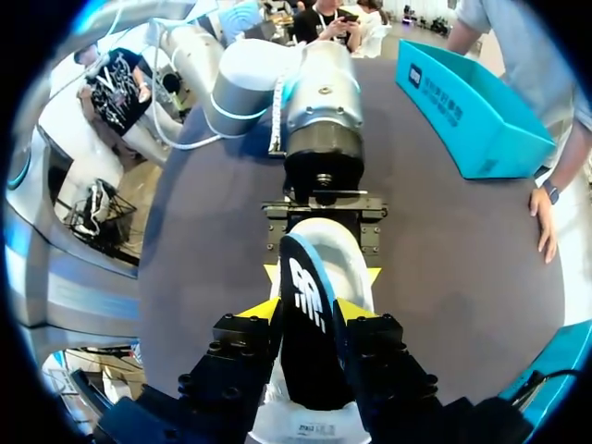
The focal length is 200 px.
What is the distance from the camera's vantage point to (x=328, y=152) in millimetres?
130

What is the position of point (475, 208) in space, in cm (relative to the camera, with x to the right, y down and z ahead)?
(27.8, -3.2, 23.5)

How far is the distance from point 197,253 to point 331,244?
0.241 m

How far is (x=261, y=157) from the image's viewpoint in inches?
12.90

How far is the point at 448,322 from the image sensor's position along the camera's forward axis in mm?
185

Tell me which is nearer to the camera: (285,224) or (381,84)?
(285,224)

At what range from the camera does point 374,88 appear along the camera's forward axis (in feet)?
1.265

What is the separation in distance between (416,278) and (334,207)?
144mm

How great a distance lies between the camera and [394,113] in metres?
0.338

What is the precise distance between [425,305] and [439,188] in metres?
0.183

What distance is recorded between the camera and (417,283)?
21.4 centimetres

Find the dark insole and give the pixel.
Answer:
(307, 351)

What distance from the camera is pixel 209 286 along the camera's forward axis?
24.9 centimetres

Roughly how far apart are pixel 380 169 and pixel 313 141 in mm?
190

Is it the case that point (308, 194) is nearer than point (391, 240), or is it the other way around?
point (308, 194)

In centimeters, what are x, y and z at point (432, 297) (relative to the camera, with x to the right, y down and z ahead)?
(15.9, 9.0, 20.3)

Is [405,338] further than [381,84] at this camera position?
No

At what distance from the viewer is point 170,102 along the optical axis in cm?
190.5
